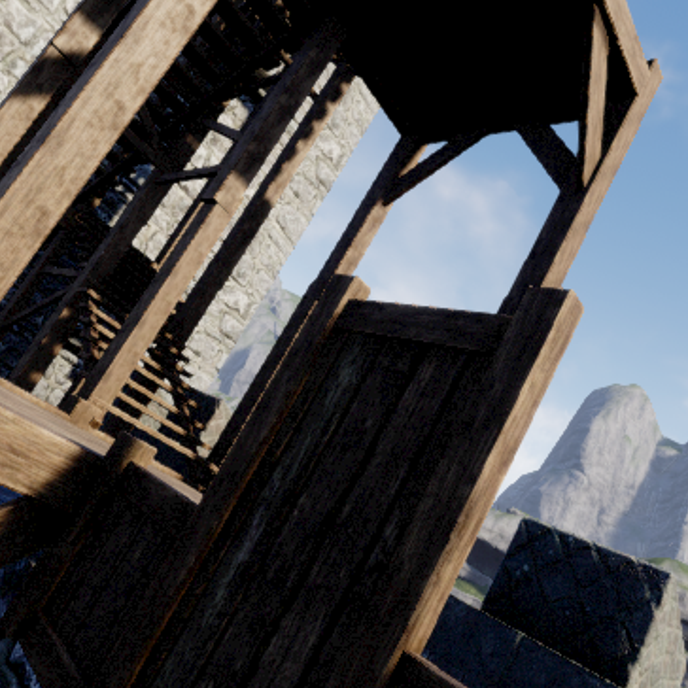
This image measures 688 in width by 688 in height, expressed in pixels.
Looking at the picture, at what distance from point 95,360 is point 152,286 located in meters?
1.07

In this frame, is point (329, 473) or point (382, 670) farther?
point (329, 473)

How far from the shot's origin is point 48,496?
2.94 meters

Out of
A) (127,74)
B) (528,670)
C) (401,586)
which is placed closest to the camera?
(401,586)

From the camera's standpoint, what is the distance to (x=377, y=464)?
211 centimetres

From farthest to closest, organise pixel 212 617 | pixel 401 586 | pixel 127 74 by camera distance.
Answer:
pixel 127 74 → pixel 212 617 → pixel 401 586

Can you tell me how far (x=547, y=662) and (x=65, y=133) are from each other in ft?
16.0

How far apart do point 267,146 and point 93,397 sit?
3.39 m

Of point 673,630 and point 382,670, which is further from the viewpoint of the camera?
point 673,630

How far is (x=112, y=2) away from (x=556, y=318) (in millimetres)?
5600

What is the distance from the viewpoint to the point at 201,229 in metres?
6.62

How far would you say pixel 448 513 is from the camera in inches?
70.2

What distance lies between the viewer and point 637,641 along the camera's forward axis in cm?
464

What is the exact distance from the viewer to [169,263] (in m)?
6.60

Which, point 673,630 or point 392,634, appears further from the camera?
point 673,630

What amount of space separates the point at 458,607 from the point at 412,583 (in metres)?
4.06

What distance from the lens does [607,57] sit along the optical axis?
6190 mm

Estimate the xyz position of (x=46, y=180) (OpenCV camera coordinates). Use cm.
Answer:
(-139, -75, 281)

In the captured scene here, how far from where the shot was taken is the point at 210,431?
979cm

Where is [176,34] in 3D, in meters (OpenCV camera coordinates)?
(-0.86, -1.56, 3.15)

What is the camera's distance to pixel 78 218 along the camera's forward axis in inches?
397

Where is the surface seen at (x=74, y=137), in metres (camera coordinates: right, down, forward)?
(-1.28, -0.97, 2.87)

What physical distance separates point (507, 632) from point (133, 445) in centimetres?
362
